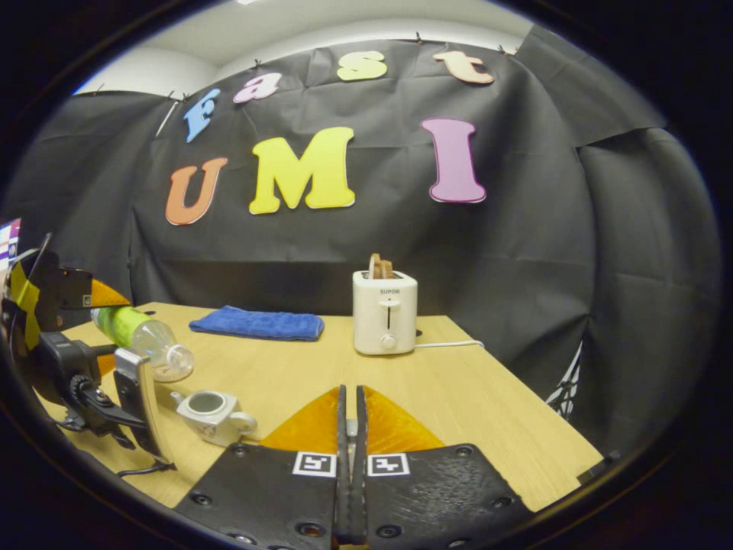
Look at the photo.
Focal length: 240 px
At a 2 inches opening, is the white toaster too wide for the gripper fingers?
(A) No
(B) Yes
-> B
If the robot picked up the white toaster, which horizontal direction would it need to carry it to reach the blue cloth near (233, 321)?
(A) left
(B) right
-> A
